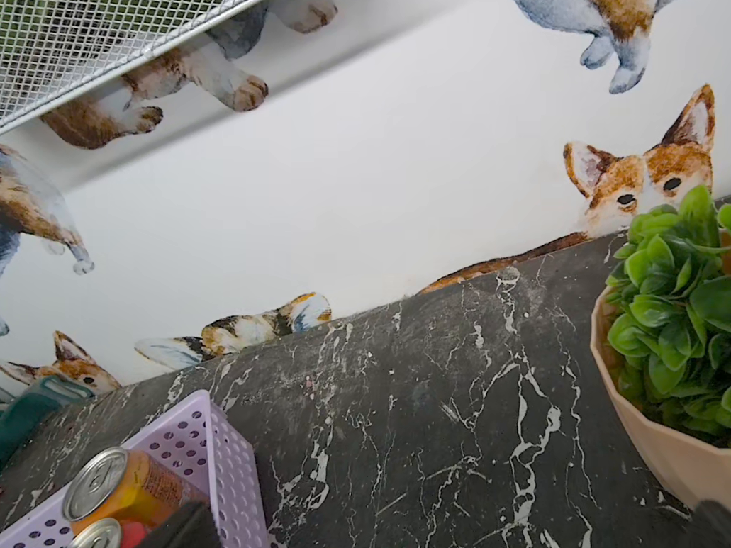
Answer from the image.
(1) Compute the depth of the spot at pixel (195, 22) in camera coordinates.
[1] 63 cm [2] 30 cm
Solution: [2]
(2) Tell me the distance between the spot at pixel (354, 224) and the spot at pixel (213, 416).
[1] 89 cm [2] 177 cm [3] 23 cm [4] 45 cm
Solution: [3]
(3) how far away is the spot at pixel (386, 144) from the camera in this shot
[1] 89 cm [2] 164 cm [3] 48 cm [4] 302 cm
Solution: [3]
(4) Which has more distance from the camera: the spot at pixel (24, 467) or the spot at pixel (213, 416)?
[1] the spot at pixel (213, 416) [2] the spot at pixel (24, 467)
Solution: [2]
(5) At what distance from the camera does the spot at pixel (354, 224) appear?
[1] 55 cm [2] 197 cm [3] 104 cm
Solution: [1]
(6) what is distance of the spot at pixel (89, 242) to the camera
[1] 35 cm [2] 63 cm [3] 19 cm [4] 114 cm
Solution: [2]
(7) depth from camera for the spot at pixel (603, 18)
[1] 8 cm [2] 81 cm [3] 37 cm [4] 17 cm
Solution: [3]
